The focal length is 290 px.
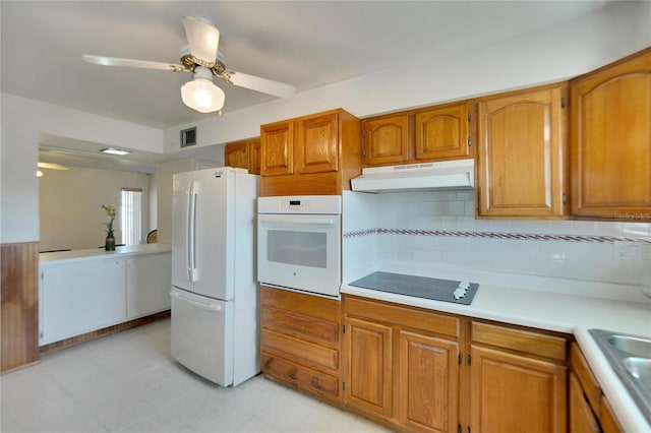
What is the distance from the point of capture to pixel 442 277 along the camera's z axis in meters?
2.20

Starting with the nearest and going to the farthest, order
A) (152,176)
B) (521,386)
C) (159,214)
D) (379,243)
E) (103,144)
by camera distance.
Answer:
(521,386)
(379,243)
(103,144)
(159,214)
(152,176)

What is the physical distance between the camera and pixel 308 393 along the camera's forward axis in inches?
86.8

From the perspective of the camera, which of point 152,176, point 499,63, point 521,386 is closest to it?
point 521,386

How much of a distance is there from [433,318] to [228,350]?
1561mm

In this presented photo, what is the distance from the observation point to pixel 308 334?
7.04 feet

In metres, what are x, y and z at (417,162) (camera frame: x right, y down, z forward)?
(0.64, -0.38, 2.02)

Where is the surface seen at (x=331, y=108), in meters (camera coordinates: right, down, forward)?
(0.05, -0.88, 2.36)

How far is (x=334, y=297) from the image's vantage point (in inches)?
79.4

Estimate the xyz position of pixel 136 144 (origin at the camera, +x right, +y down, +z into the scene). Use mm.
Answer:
(-2195, -834, 3363)

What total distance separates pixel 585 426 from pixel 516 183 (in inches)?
46.4

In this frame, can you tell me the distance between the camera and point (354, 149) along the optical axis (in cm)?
218

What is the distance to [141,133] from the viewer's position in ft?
11.1

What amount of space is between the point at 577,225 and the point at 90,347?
4.38 meters

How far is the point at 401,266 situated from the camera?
7.82 ft

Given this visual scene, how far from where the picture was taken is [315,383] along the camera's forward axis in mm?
2111

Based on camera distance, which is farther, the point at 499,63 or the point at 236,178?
the point at 236,178

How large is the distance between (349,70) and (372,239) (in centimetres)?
133

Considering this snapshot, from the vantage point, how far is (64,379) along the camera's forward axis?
2.41m

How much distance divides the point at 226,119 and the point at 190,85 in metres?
1.57

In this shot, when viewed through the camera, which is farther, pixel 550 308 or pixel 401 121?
pixel 401 121

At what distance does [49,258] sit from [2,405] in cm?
140

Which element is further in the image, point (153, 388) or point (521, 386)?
point (153, 388)
